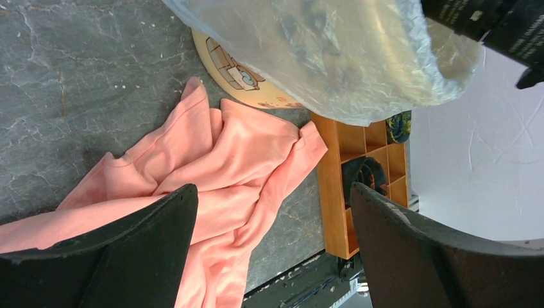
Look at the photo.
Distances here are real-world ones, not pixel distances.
The direct distance between the spot at pixel (x=287, y=192) and the spot at pixel (x=19, y=61) works out to 33.6 centimetres.
Measured from the camera, the spot at pixel (x=287, y=192) is 43.2 centimetres away.
From the viewpoint of this photo, the spot at pixel (x=142, y=53) is 29.6 centimetres away.
Straight-line distance, the spot at pixel (x=36, y=169) to the spot at pixel (x=142, y=53): 14.9 centimetres.
The distance from the camera to the spot at pixel (x=19, y=61) comes out to 23.1 centimetres.
In camera coordinates, the spot at pixel (x=15, y=237) has a depth of 20.2 centimetres.
The z-distance from the camera to the spot at pixel (x=221, y=165) is 33.0 centimetres.
